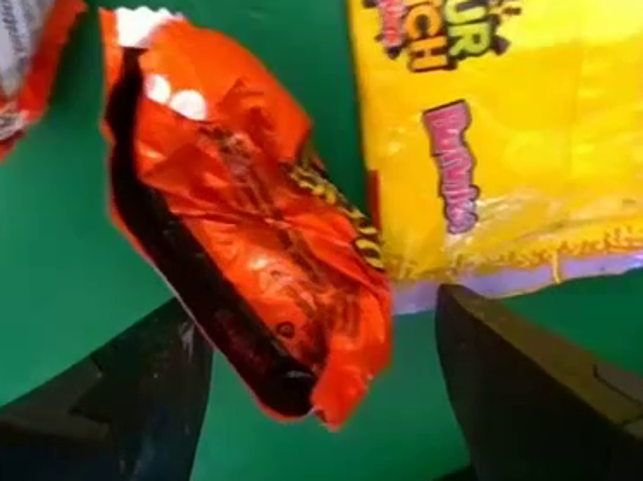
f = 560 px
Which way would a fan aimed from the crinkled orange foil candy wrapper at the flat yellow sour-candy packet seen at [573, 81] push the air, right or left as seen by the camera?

right

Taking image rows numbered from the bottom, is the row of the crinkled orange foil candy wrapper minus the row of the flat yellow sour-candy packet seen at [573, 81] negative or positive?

negative

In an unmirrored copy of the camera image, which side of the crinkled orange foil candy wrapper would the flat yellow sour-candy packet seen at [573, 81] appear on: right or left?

right

